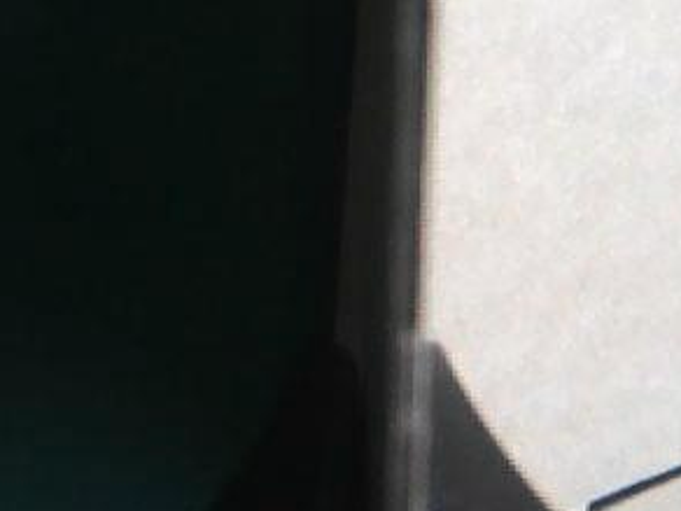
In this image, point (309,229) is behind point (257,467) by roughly 2.7 in.
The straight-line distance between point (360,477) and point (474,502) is 0.6 in.
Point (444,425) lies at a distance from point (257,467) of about 0.6 in.
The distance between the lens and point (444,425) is 3.9 in.
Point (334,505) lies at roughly 3.5 in from the camera.
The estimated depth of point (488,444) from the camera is 3.8 in.
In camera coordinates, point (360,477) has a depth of 3.9 in.
